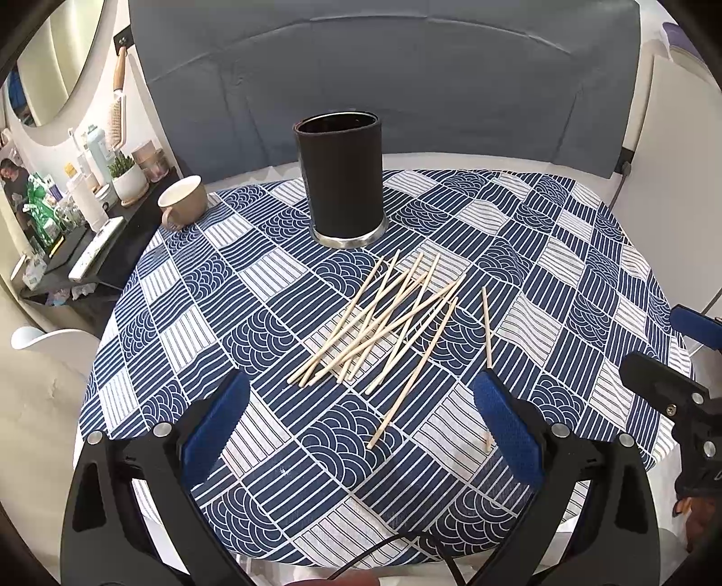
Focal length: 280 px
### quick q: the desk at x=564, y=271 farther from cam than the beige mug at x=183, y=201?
No

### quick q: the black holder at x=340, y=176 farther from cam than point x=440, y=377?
Yes

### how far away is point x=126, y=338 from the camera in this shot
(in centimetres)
Close to 30.5 cm.

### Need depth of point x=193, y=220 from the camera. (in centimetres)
Somewhere near 45.4 cm.

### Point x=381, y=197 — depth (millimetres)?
361 mm or so.

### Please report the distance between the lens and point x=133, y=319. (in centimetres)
That's 32.7 cm.

